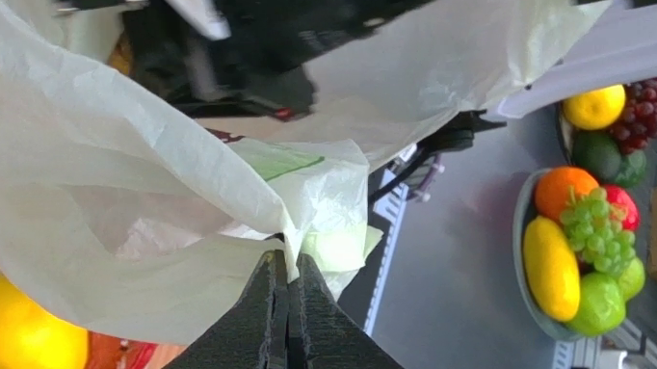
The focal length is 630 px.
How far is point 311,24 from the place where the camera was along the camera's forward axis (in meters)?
0.231

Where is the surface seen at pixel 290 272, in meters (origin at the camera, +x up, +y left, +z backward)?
(-0.019, 0.008, -0.132)

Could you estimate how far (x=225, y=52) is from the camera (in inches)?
9.32

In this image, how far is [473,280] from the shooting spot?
715 millimetres

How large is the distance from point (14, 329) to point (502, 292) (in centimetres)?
57.5

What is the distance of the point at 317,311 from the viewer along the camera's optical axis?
10.7cm

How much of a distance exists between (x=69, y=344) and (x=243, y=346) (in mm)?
285

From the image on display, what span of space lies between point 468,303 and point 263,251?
0.587m

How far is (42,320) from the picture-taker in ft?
1.067

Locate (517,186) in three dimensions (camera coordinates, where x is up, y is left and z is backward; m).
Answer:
(-0.003, -0.238, -0.809)

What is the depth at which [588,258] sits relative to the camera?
2.457ft

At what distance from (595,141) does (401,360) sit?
45.8 centimetres

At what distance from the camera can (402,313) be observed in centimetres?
62.3

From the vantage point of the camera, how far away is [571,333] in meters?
0.790

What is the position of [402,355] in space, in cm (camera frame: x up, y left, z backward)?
(-16.7, -7.1, -61.4)

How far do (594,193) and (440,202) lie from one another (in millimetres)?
187

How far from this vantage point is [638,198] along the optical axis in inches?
125.69
